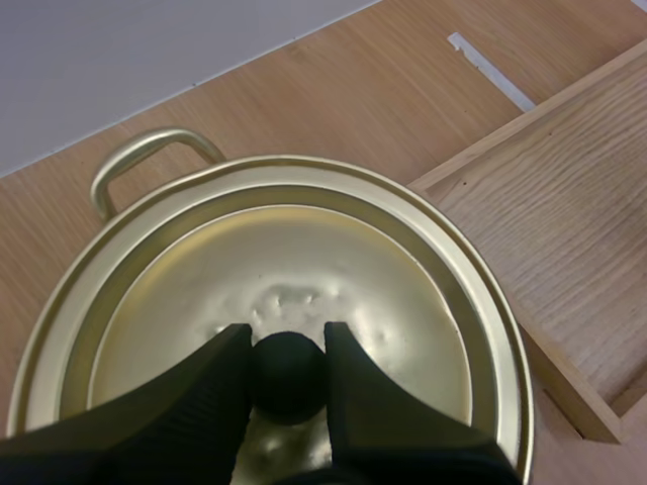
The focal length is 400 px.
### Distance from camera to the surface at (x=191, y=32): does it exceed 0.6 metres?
nope

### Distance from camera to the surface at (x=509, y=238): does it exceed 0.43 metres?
nope

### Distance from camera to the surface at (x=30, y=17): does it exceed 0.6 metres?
nope

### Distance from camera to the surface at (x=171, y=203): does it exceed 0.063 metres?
yep

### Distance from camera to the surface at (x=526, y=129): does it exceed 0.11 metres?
yep

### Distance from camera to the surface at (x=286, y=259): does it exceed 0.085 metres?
yep

